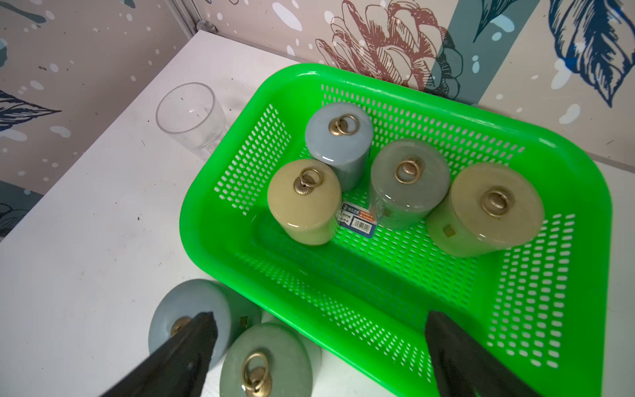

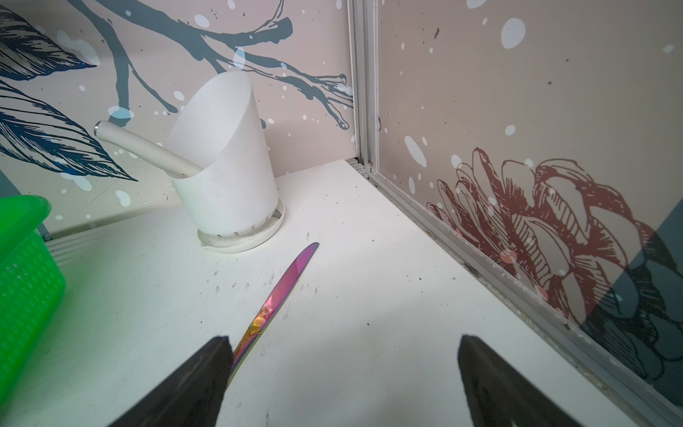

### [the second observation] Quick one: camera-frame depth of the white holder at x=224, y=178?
Roughly 10.2 inches.

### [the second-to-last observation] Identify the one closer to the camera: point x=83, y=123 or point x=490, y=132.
Looks like point x=490, y=132.

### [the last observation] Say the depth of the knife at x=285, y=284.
10.3 inches.

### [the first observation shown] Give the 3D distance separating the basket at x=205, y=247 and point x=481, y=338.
11.9 inches

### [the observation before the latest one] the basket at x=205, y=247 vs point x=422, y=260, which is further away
That's point x=422, y=260.

